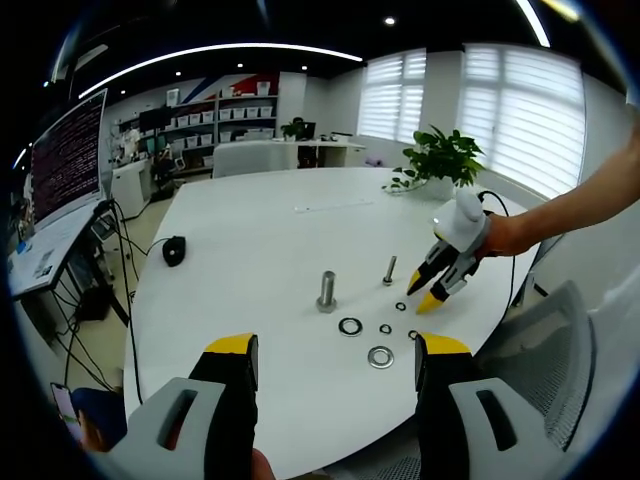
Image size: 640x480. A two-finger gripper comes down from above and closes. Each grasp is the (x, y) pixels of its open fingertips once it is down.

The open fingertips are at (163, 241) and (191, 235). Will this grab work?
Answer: No

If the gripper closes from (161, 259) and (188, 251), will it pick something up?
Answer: Yes

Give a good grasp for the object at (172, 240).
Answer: [[161, 255], [189, 248]]

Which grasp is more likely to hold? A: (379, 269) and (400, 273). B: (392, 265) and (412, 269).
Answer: A

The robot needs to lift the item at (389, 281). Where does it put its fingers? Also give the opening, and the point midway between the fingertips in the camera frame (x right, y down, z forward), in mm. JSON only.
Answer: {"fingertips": [[376, 267], [403, 275]], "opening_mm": 53, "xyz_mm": [108, 50, 378]}

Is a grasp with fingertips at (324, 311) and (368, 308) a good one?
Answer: No

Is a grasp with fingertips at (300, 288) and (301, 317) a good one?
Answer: No

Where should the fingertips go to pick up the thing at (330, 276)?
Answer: [[307, 288], [346, 291]]

